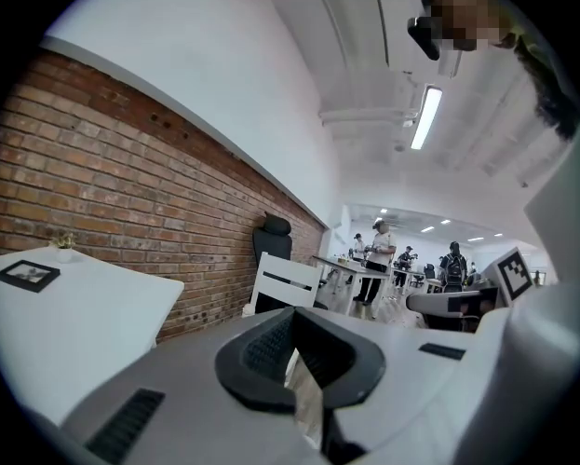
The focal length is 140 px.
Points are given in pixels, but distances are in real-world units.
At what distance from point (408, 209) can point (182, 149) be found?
3566 millimetres

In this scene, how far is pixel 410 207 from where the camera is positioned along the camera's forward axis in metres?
2.415

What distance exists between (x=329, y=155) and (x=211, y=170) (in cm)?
212.1

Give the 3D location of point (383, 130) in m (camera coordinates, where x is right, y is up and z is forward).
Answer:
(1.538, 1.704, 1.793)

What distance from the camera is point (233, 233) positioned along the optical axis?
973 mm

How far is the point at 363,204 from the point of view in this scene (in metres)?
2.881

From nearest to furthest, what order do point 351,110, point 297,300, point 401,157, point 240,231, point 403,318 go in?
1. point 297,300
2. point 240,231
3. point 351,110
4. point 403,318
5. point 401,157

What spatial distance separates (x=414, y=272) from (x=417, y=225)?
284.3 cm

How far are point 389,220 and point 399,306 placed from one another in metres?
4.194

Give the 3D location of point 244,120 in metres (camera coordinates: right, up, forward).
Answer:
(-0.275, 0.676, 0.701)

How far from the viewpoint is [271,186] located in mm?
1272

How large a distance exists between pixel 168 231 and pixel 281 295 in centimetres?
68.3

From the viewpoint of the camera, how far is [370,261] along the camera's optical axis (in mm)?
2316

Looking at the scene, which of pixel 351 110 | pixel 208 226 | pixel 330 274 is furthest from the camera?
pixel 330 274

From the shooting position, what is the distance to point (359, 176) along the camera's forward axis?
297.8 centimetres

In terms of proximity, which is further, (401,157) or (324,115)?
(401,157)

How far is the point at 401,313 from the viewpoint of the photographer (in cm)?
197.9

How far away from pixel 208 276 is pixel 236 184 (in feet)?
2.140

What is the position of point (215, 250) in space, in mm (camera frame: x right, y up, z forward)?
(-490, -115, 858)

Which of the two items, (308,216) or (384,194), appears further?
(384,194)

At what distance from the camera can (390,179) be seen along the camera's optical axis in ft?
8.710

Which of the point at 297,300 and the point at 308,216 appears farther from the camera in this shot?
the point at 308,216

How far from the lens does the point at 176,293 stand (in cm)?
30.6
